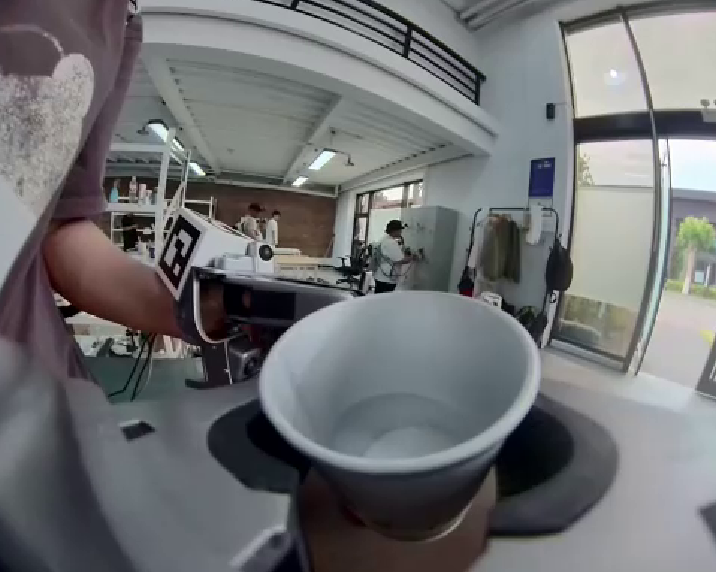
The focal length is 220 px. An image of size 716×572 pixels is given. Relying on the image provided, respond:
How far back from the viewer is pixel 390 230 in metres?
2.953

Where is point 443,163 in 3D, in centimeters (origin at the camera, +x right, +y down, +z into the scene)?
(131.6, -197.1, 309.3)

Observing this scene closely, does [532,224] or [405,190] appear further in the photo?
[405,190]

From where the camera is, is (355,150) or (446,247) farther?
(355,150)

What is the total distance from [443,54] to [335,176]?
434.6 centimetres

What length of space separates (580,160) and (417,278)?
2.650m

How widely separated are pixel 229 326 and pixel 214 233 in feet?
0.276

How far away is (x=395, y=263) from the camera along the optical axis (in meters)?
2.910

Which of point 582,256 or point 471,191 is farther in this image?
point 471,191

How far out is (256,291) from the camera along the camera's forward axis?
175 millimetres

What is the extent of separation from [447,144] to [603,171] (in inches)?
87.24

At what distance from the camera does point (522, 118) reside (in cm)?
177.7

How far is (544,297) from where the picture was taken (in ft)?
5.557

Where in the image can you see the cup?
[401, 398]

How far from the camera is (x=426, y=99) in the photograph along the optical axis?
70.68 inches

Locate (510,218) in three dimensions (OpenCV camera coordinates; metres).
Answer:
(1.635, -0.715, 1.999)

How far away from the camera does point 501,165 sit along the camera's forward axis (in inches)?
85.24

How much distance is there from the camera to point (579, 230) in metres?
1.655
